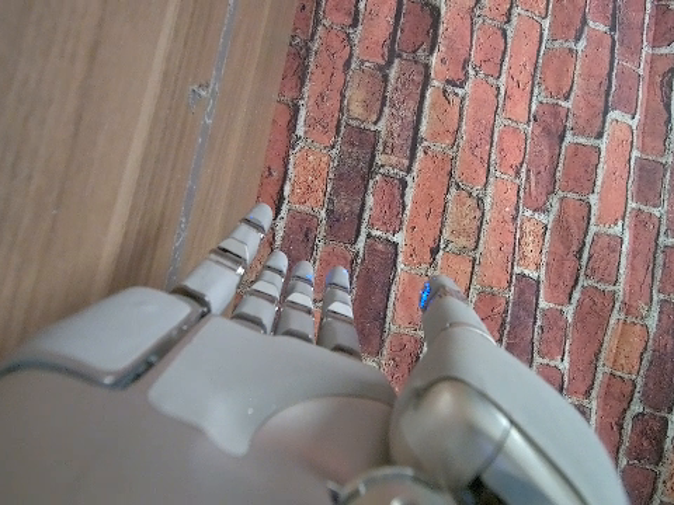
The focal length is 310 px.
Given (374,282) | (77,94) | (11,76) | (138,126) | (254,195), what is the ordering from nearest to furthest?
1. (11,76)
2. (77,94)
3. (138,126)
4. (254,195)
5. (374,282)

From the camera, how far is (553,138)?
587 mm

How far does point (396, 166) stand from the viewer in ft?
1.759

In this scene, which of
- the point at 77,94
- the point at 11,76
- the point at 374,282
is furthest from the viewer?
the point at 374,282

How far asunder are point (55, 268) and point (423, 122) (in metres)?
0.541

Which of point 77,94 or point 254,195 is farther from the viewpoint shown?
point 254,195

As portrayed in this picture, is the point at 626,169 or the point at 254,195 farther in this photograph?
the point at 626,169

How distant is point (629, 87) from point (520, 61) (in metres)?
0.212

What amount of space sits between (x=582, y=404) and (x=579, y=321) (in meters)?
0.137

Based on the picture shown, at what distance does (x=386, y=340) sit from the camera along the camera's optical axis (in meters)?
0.523

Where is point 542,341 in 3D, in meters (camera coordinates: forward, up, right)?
(0.562, -0.147, 0.362)

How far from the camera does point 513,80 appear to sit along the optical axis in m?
0.580

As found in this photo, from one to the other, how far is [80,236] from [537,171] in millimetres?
662

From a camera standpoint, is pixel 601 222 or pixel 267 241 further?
pixel 601 222

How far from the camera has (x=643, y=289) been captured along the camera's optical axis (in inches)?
22.70

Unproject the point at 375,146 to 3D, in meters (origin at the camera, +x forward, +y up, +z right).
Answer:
(0.534, 0.164, 0.063)

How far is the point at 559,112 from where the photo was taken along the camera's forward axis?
1.930 ft

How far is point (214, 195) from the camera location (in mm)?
282

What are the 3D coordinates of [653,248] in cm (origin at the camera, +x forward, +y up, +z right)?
(58.3, 0.5, 56.7)

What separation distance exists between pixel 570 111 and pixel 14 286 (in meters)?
0.761

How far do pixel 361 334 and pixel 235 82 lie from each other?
14.98 inches

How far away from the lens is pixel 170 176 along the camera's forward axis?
194 millimetres

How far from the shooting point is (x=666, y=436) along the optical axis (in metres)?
0.572
